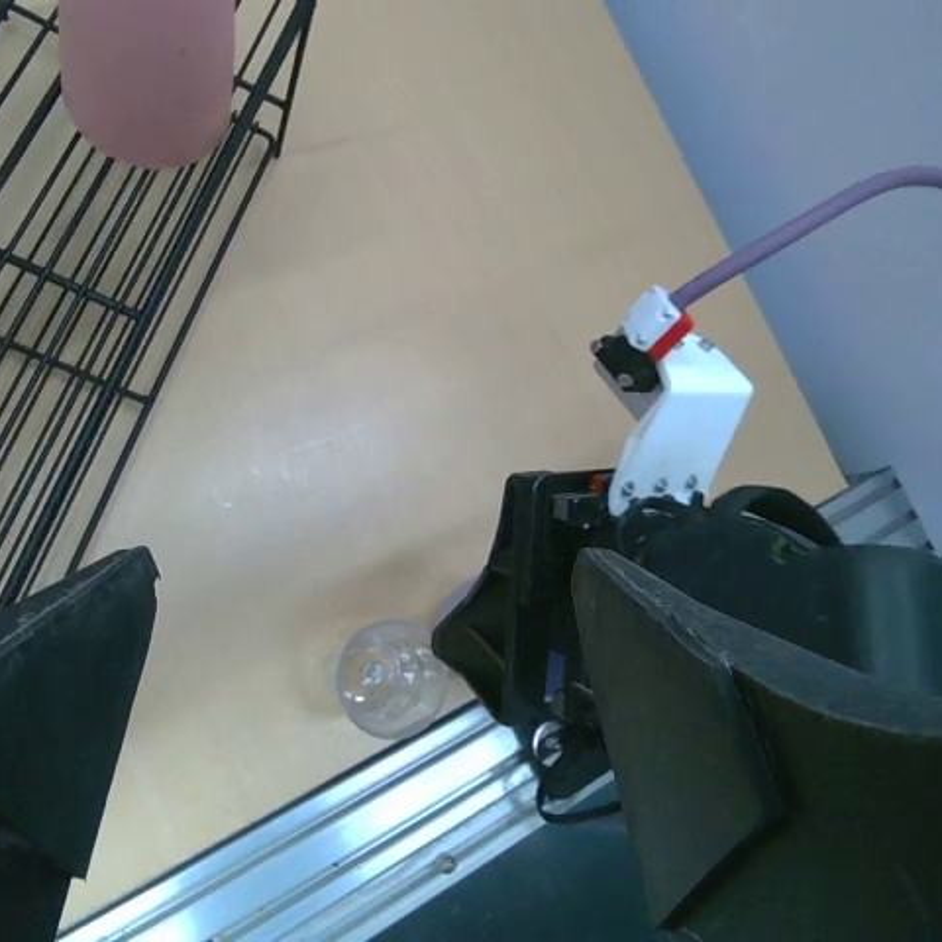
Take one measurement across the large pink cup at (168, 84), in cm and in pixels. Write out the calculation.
Actual size ≈ 7.4 cm
Endpoints: (61, 84), (232, 84)
Size in pixels = 232 - 61 = 171 px
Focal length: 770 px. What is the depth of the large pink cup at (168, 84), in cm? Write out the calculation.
Depth = focal length · actual size / size in pixels = 770 · 7.4 / 171 = 33.3 cm
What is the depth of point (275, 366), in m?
0.511
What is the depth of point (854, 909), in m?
0.067
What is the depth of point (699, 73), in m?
0.652
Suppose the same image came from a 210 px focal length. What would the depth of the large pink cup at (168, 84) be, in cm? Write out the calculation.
Depth = focal length · actual size / size in pixels = 210 · 7.4 / 171 = 9.1 cm
